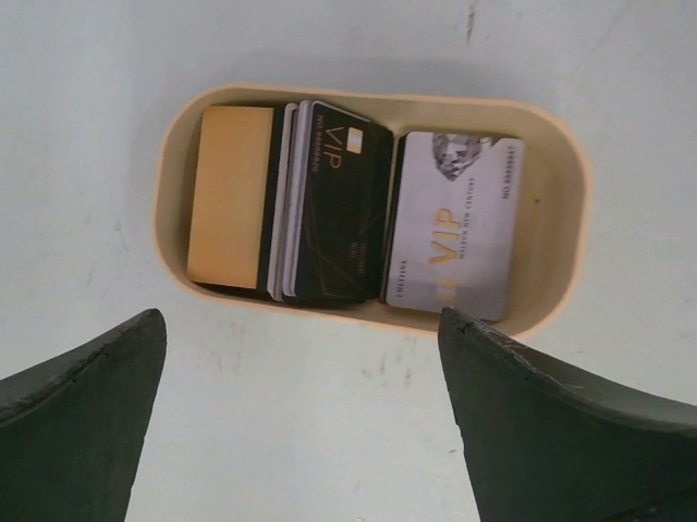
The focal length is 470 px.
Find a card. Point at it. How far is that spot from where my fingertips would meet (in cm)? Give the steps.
Where the fingertips would meet: at (301, 318), depth ≈ 14.9 cm
Card: at (459, 169), depth ≈ 22.2 cm
Ahead = object depth - fingertip depth = 22.2 - 14.9 = 7.3 cm
Right of the fingertips ≈ 7.4 cm
Down from the fingertips ≈ -6.2 cm
Total distance = √(ahead² + right² + down²) = √(7.3² + 7.4² + (-6.2)²) = 12.1 cm
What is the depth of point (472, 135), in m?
0.221
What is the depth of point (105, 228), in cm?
27.7
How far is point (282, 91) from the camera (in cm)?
21.4
